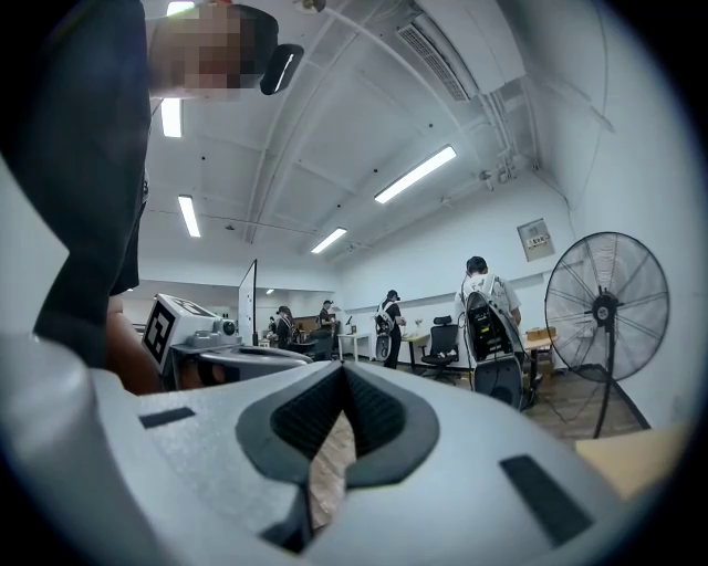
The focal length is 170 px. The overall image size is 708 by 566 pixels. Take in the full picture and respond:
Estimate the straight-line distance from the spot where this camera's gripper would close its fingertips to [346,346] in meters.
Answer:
5.46

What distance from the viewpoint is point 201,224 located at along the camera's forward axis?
3327 mm

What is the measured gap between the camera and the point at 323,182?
2692 millimetres

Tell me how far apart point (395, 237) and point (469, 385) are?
3330 mm

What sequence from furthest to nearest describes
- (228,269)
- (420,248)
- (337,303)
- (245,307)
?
(337,303) > (228,269) > (420,248) > (245,307)

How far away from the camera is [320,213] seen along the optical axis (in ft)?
11.46

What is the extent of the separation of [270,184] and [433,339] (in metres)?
4.05

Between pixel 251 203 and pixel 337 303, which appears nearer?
pixel 251 203

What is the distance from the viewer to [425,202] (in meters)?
2.86

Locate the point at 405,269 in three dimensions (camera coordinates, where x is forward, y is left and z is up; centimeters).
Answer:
(359.5, -138.1, 29.4)

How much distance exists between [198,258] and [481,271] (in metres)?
5.45

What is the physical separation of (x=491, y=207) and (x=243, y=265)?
5.62 meters

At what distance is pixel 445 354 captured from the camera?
7.696 ft

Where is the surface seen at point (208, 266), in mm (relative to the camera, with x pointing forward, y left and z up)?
(3593, 3467, 395)

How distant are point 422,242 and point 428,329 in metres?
1.83

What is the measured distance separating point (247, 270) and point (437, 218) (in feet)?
15.48

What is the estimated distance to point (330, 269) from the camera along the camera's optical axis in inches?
210.52

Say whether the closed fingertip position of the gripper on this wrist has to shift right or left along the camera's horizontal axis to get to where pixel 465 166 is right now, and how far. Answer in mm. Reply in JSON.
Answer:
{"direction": "right", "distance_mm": 1932}

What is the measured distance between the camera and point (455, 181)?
232.8cm

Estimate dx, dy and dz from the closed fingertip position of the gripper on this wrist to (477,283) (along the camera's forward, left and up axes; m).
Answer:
(0.995, -1.052, 0.043)

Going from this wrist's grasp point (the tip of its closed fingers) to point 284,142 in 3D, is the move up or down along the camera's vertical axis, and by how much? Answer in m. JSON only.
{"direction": "up", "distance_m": 2.001}

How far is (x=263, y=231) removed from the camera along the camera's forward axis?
3.82 m

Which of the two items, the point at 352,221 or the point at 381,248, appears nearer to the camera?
the point at 352,221

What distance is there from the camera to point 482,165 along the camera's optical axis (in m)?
1.78

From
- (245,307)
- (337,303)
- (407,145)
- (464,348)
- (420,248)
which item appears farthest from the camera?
(337,303)

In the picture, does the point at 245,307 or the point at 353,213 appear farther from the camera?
the point at 353,213

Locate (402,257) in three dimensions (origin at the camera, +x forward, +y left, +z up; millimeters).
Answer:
(3681, -1339, 581)
